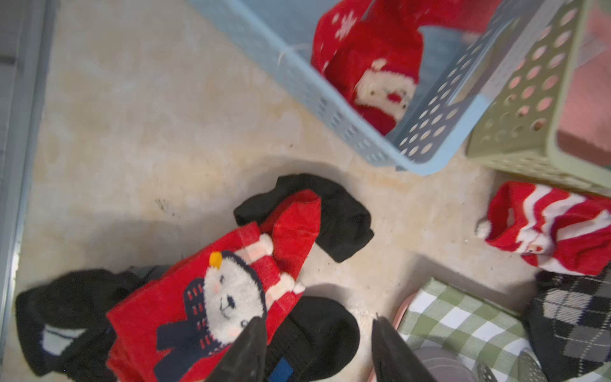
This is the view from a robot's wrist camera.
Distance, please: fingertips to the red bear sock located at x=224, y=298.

approx 8.7 cm

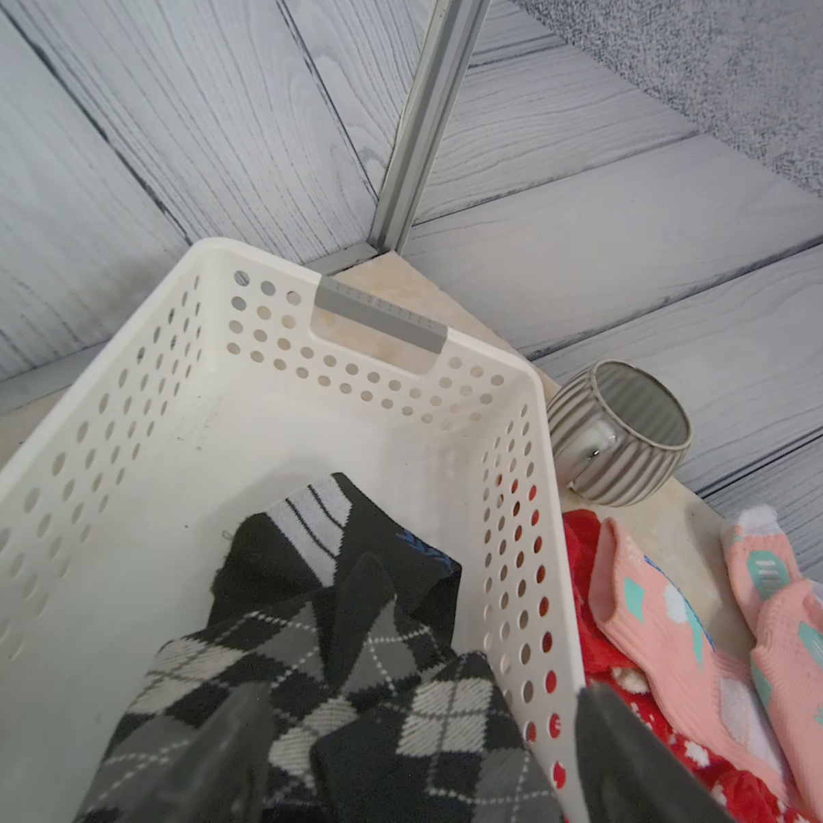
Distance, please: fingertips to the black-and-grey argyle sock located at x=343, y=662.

approx 8.9 cm

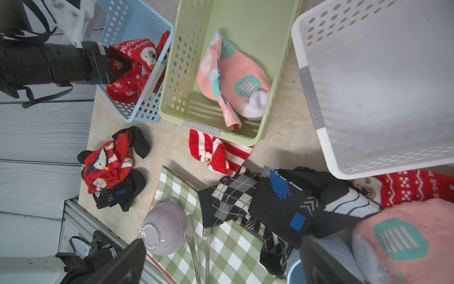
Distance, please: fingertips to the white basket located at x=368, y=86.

approx 30.1 cm

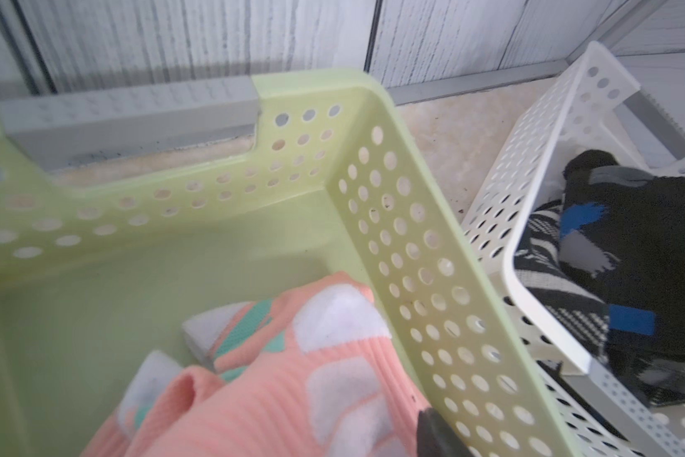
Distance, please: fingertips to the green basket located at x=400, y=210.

approx 10.0 cm

